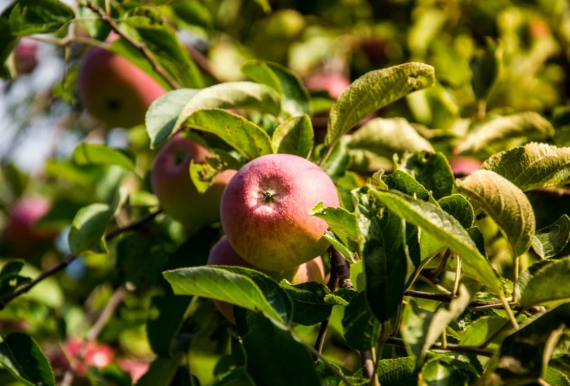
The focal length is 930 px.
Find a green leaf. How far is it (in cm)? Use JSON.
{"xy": [442, 233], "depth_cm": 47.6}
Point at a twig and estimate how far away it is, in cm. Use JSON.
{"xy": [448, 347], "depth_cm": 51.1}
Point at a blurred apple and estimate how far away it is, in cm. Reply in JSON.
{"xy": [183, 186], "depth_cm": 69.3}
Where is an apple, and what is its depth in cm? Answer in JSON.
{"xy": [277, 211], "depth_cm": 56.5}
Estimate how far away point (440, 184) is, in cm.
60.0
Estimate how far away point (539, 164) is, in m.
0.56
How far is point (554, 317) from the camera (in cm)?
49.0
